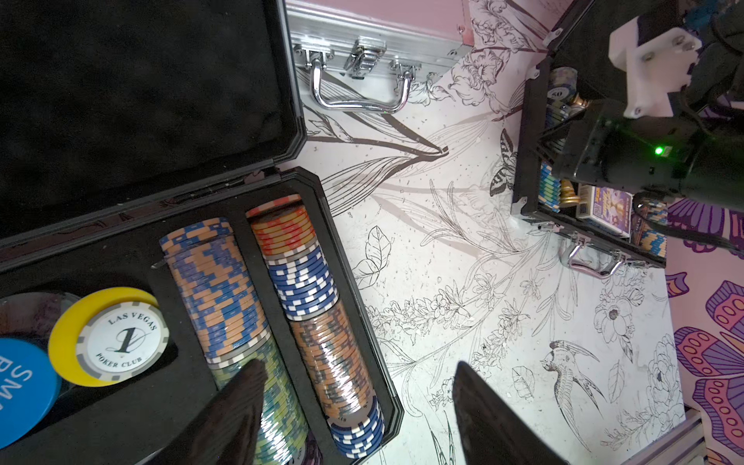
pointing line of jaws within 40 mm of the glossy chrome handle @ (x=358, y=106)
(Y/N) N
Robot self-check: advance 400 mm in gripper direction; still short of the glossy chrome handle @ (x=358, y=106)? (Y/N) N
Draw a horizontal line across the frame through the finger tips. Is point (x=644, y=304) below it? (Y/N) N
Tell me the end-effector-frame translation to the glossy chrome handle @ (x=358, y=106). 3 mm to the left, 72 mm up and 221 mm forward
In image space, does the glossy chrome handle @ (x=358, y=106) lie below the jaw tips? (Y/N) N
